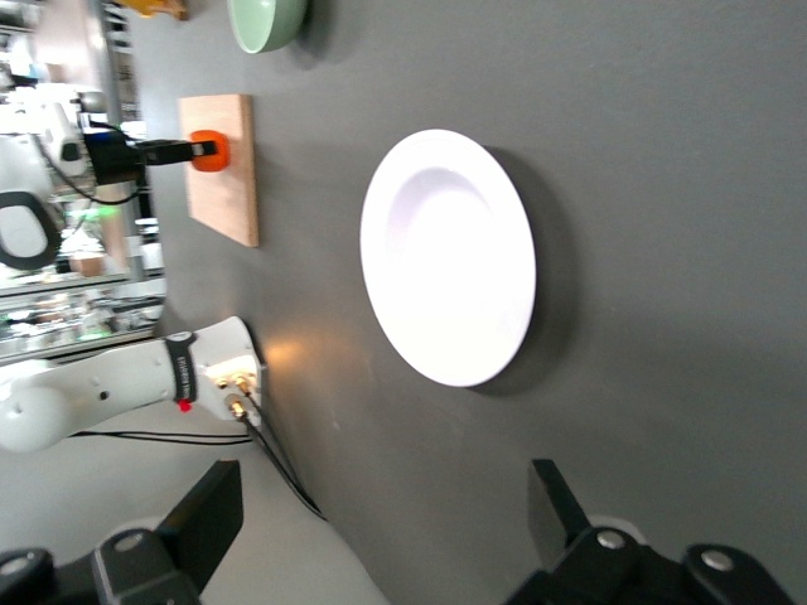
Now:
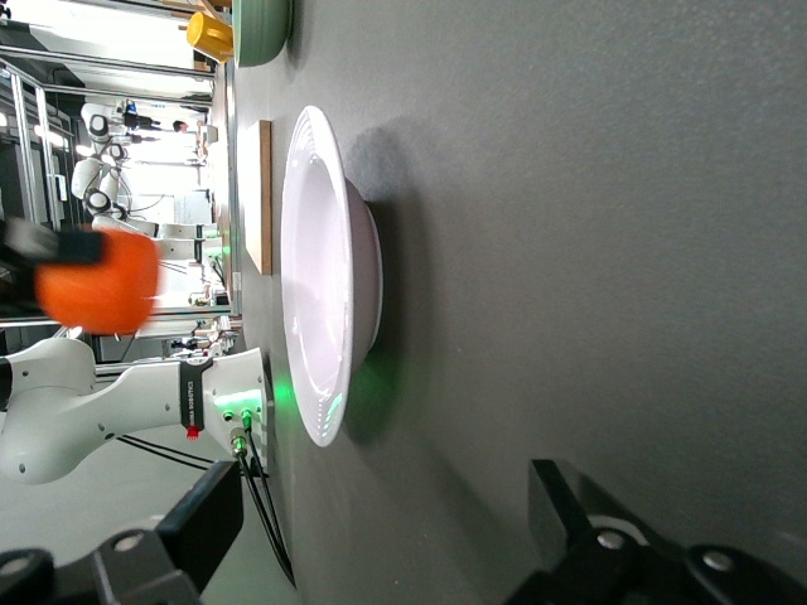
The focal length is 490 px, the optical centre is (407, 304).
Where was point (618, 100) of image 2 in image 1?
[763, 182]
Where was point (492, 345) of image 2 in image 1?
[646, 303]
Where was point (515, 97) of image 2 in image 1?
[674, 162]
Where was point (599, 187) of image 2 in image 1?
[746, 223]
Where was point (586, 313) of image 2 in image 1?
[733, 285]
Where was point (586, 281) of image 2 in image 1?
[734, 269]
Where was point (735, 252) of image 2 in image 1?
out of view
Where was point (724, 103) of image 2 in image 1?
out of view
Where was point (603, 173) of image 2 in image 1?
[749, 217]
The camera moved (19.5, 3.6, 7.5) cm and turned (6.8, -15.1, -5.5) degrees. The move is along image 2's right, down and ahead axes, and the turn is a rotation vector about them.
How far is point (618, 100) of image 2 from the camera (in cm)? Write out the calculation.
Match in image 1: (763, 182)
Lens distortion: small
With the camera's turn undone = (763, 182) rotated by (-6.8, 15.1, 5.5) degrees = (1013, 267)
Parallax in x = 1013 − 618 = 395 px
Pixels from centre = 1013 − 407 = 606 px
Depth = (focal length × move right − pixels from centre × move ahead) / parallax = (490 × 19.5 − 606 × 7.5) / 395 = (9555 − 4545) / 395 = 5010 / 395 = 12.7 cm
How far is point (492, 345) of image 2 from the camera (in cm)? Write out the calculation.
Match in image 1: (646, 303)
Lens distortion: small
With the camera's turn undone = (646, 303) rotated by (-6.8, 15.1, 5.5) degrees = (834, 402)
Parallax in x = 834 − 492 = 342 px
Pixels from centre = 834 − 407 = 427 px
Depth = (focal length × move right − pixels from centre × move ahead) / parallax = (490 × 19.5 − 427 × 7.5) / 342 = (9555 − 3202.5) / 342 = 6352.5 / 342 = 18.6 cm
